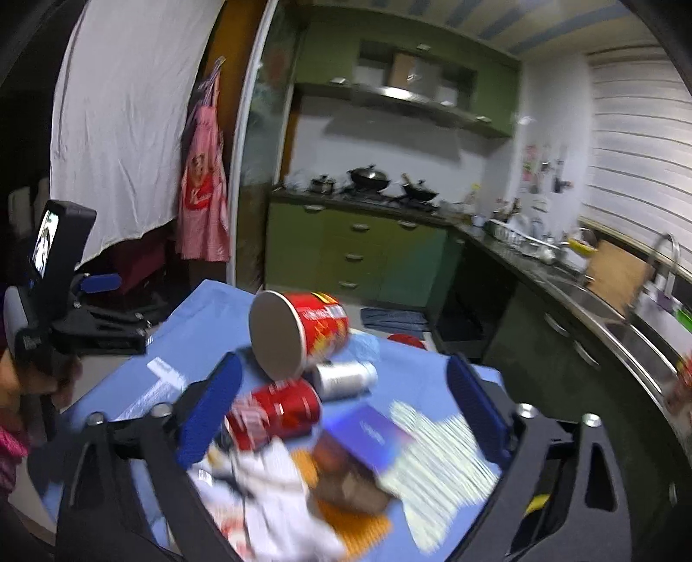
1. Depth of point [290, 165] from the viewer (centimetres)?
Depth: 202.5 centimetres.
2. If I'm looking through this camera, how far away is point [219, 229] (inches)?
Close to 45.6 inches.
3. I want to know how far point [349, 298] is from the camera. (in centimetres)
It's roughly 194.8 centimetres from the lens.
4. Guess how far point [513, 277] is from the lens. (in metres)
That's 0.970 metres.
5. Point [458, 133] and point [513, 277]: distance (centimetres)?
That's roughly 158.1 centimetres.
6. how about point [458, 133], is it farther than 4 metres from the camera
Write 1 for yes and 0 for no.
0
